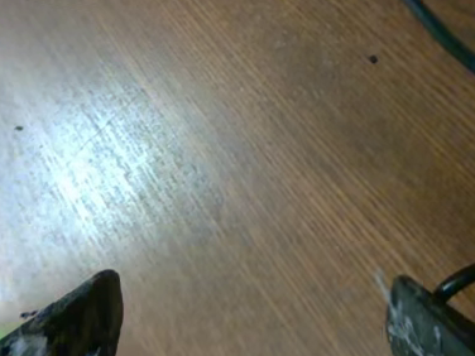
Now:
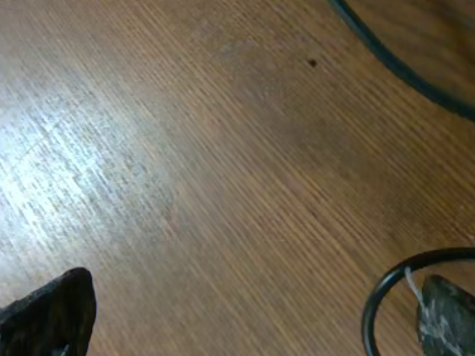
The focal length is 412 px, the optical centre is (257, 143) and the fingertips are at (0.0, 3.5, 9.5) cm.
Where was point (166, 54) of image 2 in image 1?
[217, 51]
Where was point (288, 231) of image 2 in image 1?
[343, 238]
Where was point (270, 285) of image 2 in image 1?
[323, 294]
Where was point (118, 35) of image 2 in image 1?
[169, 32]
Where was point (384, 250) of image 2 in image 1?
[451, 264]
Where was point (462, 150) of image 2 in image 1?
out of view
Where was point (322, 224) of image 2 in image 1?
[381, 232]
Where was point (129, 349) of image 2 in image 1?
[176, 350]
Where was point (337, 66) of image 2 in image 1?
[401, 62]
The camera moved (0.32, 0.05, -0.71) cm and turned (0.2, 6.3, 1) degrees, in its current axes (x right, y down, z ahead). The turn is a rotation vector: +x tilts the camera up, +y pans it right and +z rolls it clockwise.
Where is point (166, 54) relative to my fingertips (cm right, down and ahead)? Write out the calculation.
In image 1: (217, 51)
Lens distortion: small
Corrected for the turn = (217, 51) rotated by (-0.2, -6.3, -1) degrees = (169, 52)
Parallax in x = 169 - 166 = 3 px, too small to triangulate
Depth by eye ≈ 18.5 cm
Right of the camera = (x - centre x) * depth / focal length = (166 - 257) * 18.5 / 412 = -4.1 cm
Down from the camera = (y - centre y) * depth / focal length = (54 - 143) * 18.5 / 412 = -4.0 cm
Offset = (right, down, depth) - fingertips = (-4.1, -4.0, 18.5) - (0.0, 3.5, 9.5) = (-4.1, -7.5, 9.0) cm
Between the fingers? no
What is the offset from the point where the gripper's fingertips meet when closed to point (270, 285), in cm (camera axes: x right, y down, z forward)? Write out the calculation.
In image 1: (323, 294)
Lens distortion: small
Corrected for the turn = (323, 294) rotated by (-0.2, -6.3, -1) degrees = (280, 293)
Parallax in x = 280 - 270 = 10 px
Pixels from centre = 280 - 257 = 23 px
Depth = (focal length * move right - pixels from centre * move ahead) / parallax = (412 * 0.32 - 23 * (-0.71)) / 10 = (131.84 - (-16.33)) / 10 = 148.17 / 10 = 14.8 cm
Right of the camera = (x - centre x) * depth / focal length = (270 - 257) * 14.8 / 412 = 0.5 cm
Down from the camera = (y - centre y) * depth / focal length = (285 - 143) * 14.8 / 412 = 5.1 cm
Offset = (right, down, depth) - fingertips = (0.5, 5.1, 14.8) - (0.0, 3.5, 9.5) = (0.5, 1.6, 5.3) cm
Between the fingers? no
